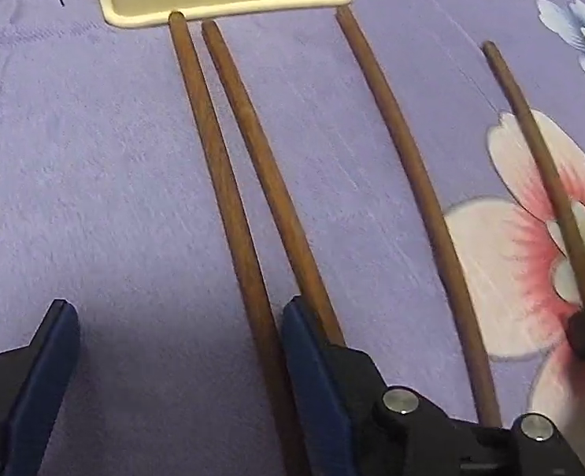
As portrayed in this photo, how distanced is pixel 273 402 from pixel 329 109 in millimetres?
112

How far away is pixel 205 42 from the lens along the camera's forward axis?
192 mm

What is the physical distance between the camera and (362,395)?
0.089m

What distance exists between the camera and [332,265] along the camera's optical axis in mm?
143

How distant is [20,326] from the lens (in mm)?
113

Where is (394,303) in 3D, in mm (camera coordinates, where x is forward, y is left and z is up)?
(140, -30, -19)

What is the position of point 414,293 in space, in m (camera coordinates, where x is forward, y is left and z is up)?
(0.142, -0.037, -0.017)

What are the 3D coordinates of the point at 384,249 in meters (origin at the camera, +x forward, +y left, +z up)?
(0.149, -0.029, -0.004)

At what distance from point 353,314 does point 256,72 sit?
107mm

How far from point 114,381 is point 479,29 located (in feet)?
0.829

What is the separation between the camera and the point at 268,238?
0.473ft

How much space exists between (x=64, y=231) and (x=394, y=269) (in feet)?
0.328

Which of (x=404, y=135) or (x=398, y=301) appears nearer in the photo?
(x=398, y=301)

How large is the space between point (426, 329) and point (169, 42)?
0.499 feet

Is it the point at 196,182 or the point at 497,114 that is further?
the point at 497,114

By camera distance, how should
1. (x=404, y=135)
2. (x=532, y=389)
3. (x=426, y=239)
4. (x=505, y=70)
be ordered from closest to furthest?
(x=532, y=389) → (x=426, y=239) → (x=404, y=135) → (x=505, y=70)

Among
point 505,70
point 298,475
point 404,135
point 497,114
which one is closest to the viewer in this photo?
point 298,475

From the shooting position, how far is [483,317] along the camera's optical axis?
0.141 meters

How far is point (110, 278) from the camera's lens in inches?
5.00

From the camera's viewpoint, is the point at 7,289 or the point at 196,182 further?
the point at 196,182

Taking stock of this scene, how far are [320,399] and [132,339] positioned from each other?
54 millimetres

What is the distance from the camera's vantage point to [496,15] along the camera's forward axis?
0.851ft

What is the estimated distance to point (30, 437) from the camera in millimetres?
74
